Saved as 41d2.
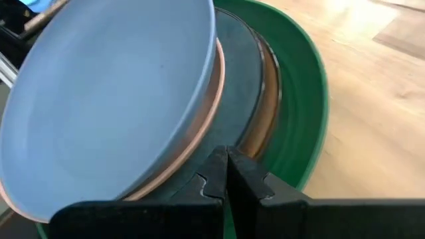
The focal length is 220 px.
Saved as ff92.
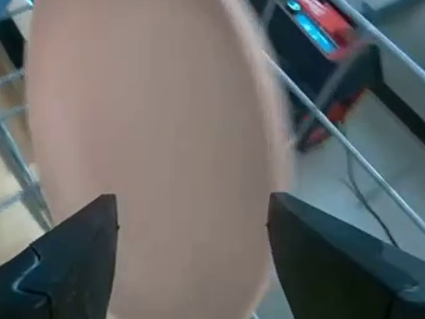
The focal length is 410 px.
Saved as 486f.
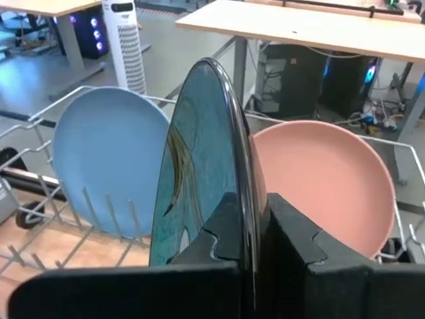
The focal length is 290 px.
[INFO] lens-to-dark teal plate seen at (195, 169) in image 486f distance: 155 mm
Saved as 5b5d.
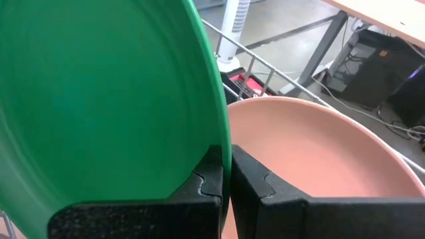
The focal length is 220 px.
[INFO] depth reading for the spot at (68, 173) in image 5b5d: 159 mm
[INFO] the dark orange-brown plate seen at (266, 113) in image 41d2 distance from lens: 147 mm
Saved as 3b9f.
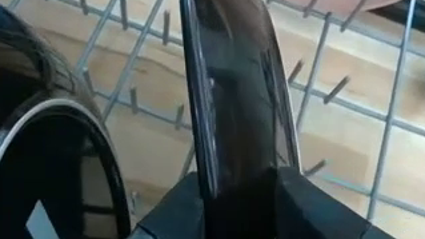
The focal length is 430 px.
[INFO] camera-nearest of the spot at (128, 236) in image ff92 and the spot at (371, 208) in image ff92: the spot at (128, 236) in image ff92
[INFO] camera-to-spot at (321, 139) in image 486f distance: 317 mm
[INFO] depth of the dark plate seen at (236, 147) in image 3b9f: 100 mm
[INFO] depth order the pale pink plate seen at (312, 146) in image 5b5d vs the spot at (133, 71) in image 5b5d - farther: the pale pink plate seen at (312, 146) in image 5b5d
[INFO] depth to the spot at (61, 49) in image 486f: 3430 mm
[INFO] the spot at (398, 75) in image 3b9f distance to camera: 364 mm
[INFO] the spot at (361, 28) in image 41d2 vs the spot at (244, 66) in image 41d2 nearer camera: the spot at (244, 66) in image 41d2
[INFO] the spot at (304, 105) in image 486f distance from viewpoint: 2233 mm
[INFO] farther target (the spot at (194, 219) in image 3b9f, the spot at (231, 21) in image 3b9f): the spot at (231, 21) in image 3b9f
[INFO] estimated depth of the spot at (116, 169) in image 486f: 415 mm
